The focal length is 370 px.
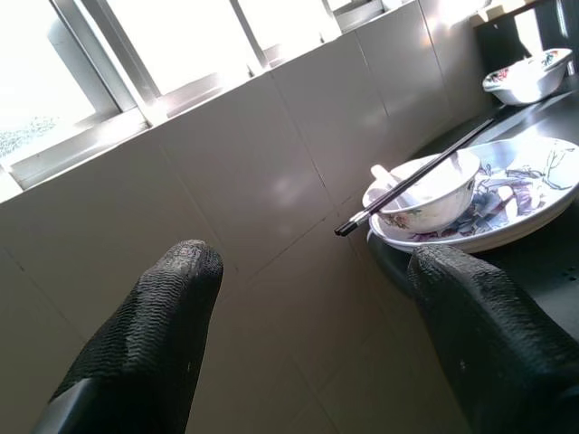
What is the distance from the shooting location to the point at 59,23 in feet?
1.496

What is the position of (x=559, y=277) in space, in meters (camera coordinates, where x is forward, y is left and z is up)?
(0.276, -0.202, -0.044)

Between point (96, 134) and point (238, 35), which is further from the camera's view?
point (238, 35)

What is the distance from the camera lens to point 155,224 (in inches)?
16.88

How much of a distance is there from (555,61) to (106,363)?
741 millimetres

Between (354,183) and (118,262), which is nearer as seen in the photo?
(118,262)

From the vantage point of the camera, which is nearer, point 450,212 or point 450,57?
point 450,212

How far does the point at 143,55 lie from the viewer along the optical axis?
1.680 ft

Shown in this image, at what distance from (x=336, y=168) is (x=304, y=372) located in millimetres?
317

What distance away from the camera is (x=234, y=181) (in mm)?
483

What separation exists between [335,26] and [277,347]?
21.57 inches

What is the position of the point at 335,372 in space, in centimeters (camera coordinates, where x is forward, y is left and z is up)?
(59.5, -7.0, -24.8)

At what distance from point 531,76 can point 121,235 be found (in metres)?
0.662

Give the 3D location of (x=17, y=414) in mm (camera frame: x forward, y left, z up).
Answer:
(364, 270, -192)

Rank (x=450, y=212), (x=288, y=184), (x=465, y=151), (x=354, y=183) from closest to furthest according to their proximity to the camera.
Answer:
(x=450, y=212) → (x=465, y=151) → (x=288, y=184) → (x=354, y=183)

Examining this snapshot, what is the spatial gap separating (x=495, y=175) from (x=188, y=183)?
1.212 feet

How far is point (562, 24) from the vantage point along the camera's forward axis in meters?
0.679

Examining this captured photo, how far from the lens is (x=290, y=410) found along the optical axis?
550 millimetres

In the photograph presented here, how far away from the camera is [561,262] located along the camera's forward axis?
0.286 metres

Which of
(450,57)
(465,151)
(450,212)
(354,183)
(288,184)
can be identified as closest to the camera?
(450,212)

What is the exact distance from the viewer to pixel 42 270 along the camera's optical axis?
36.9cm

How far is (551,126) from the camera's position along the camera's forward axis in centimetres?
51.0

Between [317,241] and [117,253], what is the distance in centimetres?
28.1
